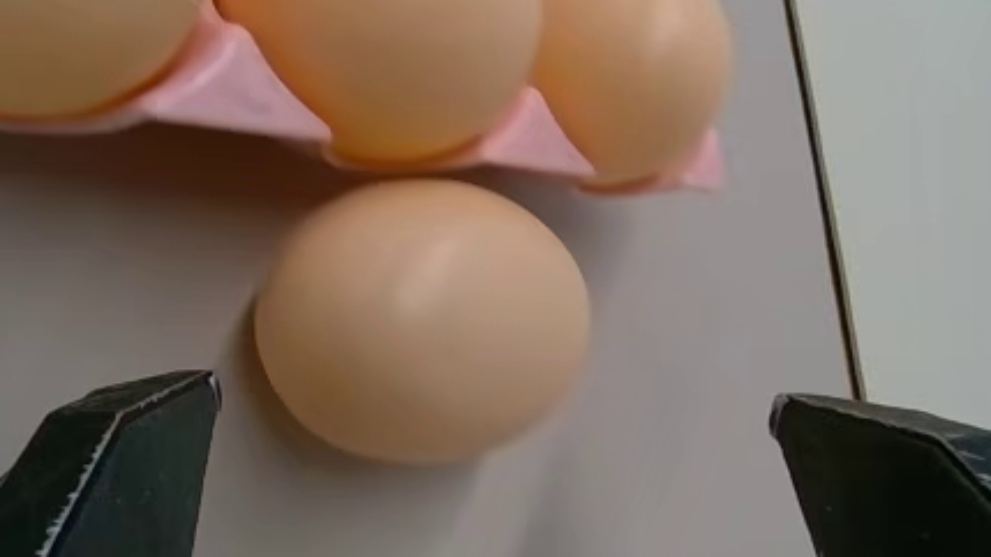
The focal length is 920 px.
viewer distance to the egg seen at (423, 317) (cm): 10.9
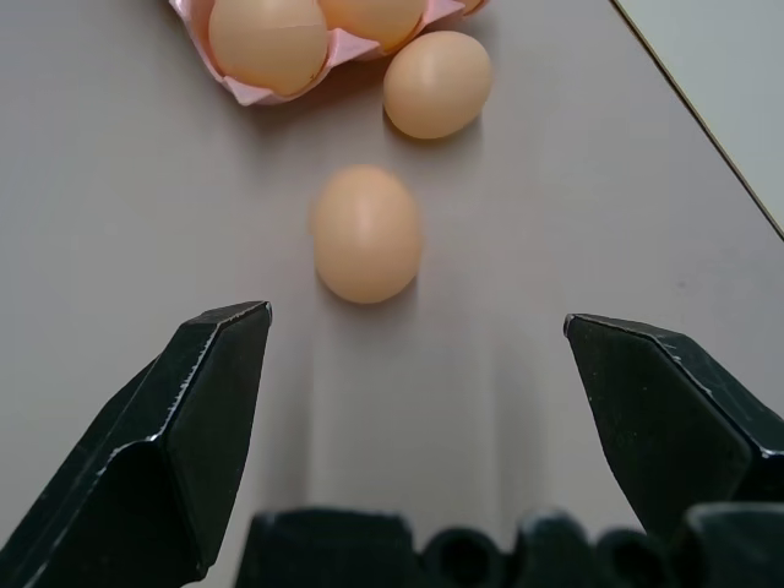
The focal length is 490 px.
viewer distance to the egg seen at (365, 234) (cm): 15.2
